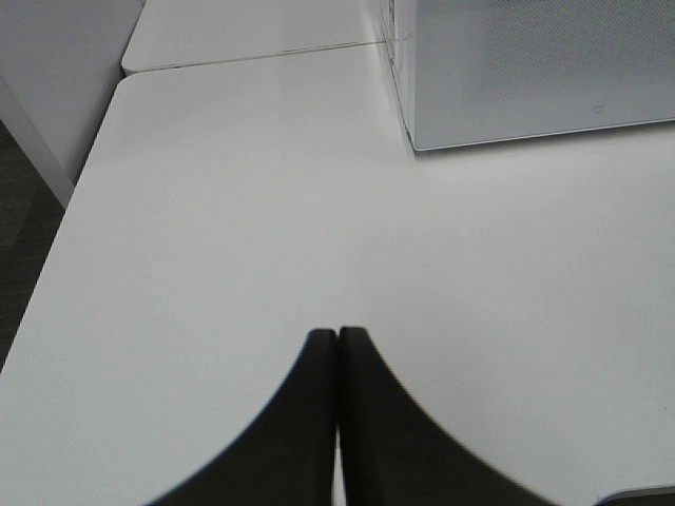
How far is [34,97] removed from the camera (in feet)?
1.800

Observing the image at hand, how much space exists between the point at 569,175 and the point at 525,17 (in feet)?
0.521

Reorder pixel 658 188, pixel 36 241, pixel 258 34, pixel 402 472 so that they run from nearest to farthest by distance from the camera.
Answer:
1. pixel 402 472
2. pixel 658 188
3. pixel 258 34
4. pixel 36 241

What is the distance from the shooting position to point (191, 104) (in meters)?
0.660

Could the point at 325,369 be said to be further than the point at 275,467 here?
Yes

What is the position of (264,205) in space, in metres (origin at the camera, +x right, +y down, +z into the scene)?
(-0.072, -0.025, 0.523)

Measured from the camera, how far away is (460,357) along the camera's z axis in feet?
1.276

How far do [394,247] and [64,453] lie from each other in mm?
300

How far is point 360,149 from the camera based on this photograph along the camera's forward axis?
565mm

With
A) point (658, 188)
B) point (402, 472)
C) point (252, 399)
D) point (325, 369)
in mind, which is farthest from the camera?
point (658, 188)

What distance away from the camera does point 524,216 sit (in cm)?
47.5

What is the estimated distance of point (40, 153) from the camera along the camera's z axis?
0.570m

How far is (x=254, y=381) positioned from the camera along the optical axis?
39.5 cm

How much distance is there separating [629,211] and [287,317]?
31.5cm

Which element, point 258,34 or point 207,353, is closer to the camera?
point 207,353

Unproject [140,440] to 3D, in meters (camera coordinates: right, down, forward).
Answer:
(-0.139, 0.150, 0.374)

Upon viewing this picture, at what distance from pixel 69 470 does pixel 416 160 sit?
402mm

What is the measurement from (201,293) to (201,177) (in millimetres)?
156

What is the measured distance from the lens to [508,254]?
0.448 meters

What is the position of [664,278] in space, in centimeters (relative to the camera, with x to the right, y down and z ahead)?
(26.0, 3.8, 41.5)

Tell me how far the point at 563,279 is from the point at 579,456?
14.0 cm

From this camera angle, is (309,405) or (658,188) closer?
(309,405)

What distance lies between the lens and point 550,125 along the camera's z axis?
512 millimetres
